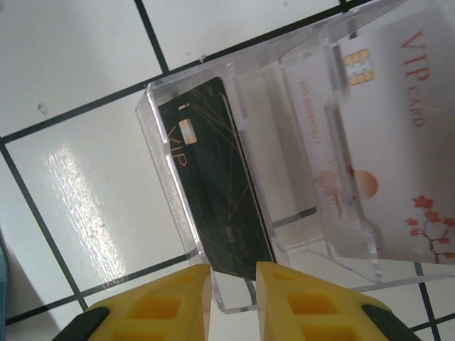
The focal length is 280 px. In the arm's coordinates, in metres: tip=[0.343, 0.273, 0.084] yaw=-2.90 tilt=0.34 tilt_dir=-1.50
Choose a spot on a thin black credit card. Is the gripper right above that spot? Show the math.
Thin black credit card: pixel (214, 192)
Spot straight below the gripper: (228, 238)
Offset right in the picture ≈ -0.006 m
Offset up in the picture ≈ 0.022 m
Picture right, in the arm's axes = (cos(yaw), sin(yaw)) = (cos(-2.90), sin(-2.90)) = (-0.971, -0.239)
Picture up, in the arm's axes = (-sin(yaw), cos(yaw)) = (0.239, -0.971)
Move = offset right × picture right + offset up × picture up = -0.006 × (-0.971, -0.239) + 0.022 × (0.239, -0.971) = (0.011, -0.020) m
Target = tip + move = (0.343, 0.273) + (0.011, -0.020) = (0.354, 0.253) m
Length of the move = √(0.011² + (-0.020)²) = 0.023 m
Lined up (within 0.02 m)? 0.023 ≥ 0.02, so no
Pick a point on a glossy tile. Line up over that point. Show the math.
Glossy tile: pixel (75, 187)
Spot straight below the gripper: (228, 238)
Offset right in the picture ≈ -0.085 m
Offset up in the picture ≈ 0.020 m
Picture right, in the arm's axes = (cos(yaw), sin(yaw)) = (cos(-2.90), sin(-2.90)) = (-0.971, -0.239)
Picture up, in the arm's axes = (-sin(yaw), cos(yaw)) = (0.239, -0.971)
Move = offset right × picture right + offset up × picture up = -0.085 × (-0.971, -0.239) + 0.020 × (0.239, -0.971) = (0.087, 0.001) m
Target = tip + move = (0.343, 0.273) + (0.087, 0.001) = (0.430, 0.274) m
Length of the move = √(0.087² + 0.001²) = 0.087 m
Lined up already (within 0.02 m)? 0.087 ≥ 0.02, so no
